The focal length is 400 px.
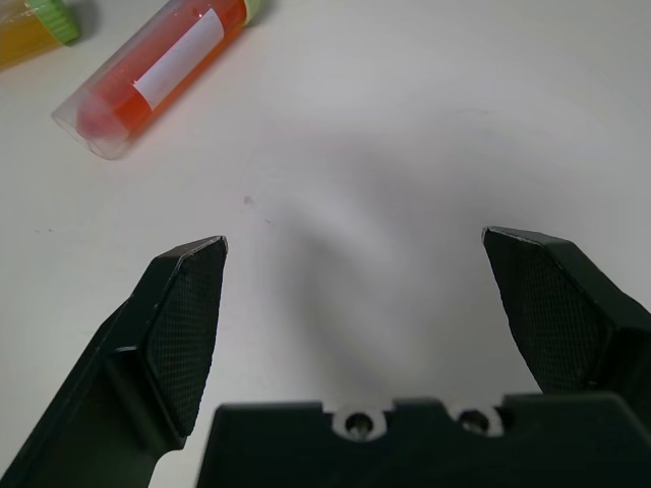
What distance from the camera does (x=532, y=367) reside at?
80mm

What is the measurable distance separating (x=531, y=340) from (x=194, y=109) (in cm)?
17.1

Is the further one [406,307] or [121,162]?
[121,162]

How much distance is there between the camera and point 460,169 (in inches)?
6.44

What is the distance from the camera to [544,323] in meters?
0.076

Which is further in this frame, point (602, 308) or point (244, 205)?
point (244, 205)

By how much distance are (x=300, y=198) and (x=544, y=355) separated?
0.363ft

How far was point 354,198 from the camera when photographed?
164 millimetres

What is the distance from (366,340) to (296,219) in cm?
5.5

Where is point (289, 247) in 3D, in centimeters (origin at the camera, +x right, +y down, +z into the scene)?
(-1.2, 0.2, 15.7)

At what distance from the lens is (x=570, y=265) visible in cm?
7.1

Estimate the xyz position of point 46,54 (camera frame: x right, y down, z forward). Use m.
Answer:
(-0.146, -0.101, 0.212)

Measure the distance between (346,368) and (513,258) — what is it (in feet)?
0.230

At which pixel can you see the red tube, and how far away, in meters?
(154,76), 0.177 meters

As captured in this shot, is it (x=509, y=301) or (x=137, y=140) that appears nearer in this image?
(x=509, y=301)

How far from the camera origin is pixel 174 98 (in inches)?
7.52

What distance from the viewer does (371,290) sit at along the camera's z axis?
5.79 inches

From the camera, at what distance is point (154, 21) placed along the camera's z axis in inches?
7.17
